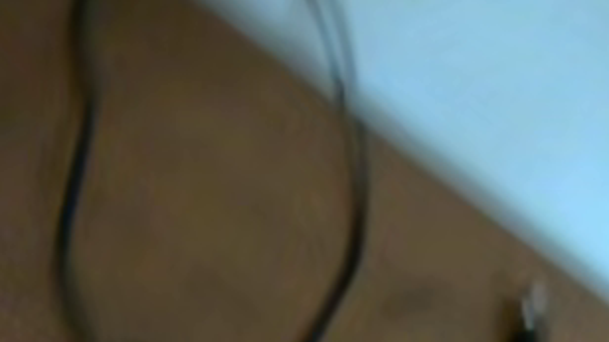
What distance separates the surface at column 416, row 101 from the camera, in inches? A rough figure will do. 9 inches.
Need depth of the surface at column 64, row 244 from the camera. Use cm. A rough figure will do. 20 centimetres.
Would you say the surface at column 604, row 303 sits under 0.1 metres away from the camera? No.
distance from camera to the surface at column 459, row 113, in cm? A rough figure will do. 23 centimetres.
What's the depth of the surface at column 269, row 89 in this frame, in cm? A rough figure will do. 24 centimetres.
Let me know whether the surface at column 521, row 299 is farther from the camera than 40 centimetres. No.
